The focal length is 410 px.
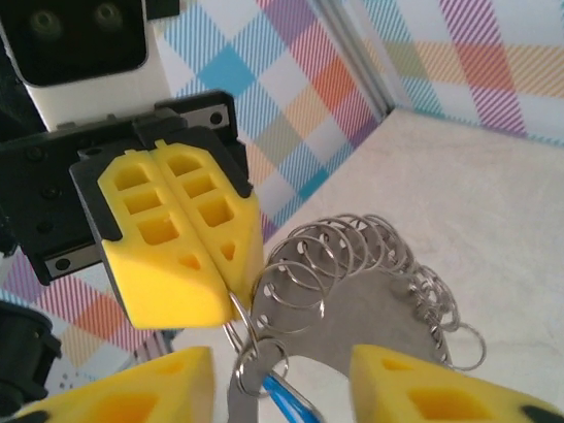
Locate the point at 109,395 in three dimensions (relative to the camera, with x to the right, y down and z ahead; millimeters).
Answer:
(-31, 33, 71)

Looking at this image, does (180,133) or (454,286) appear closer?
(180,133)

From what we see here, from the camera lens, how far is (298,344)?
0.125 meters

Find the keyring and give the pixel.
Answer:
(327, 257)

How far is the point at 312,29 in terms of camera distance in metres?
0.814

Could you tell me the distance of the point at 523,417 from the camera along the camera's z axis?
0.061 metres

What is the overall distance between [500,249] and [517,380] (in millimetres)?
180

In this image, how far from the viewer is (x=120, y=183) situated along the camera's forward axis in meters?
0.130

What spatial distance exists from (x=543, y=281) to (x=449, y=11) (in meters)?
0.402

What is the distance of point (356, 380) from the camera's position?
0.088 metres

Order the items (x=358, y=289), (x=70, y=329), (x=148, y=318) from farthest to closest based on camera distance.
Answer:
(x=70, y=329) > (x=358, y=289) > (x=148, y=318)

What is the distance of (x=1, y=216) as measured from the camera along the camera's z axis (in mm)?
242

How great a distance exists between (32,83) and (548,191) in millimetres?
648

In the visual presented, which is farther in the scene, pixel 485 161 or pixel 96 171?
pixel 485 161

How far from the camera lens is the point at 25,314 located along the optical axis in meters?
0.416

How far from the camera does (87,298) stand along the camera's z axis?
2.607 feet

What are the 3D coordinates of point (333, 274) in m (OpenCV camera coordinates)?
(0.017, 0.022, 0.138)

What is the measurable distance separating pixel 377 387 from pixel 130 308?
8.3 centimetres
